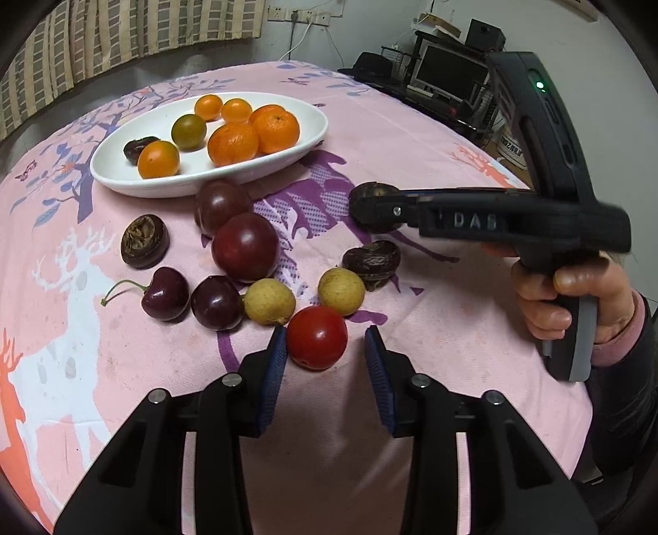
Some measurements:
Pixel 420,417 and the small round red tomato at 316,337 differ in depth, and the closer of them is pixel 420,417.
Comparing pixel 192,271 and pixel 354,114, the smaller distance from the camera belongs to pixel 192,271.
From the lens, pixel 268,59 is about 84.8 cm away.
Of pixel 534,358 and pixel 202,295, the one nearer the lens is pixel 202,295.
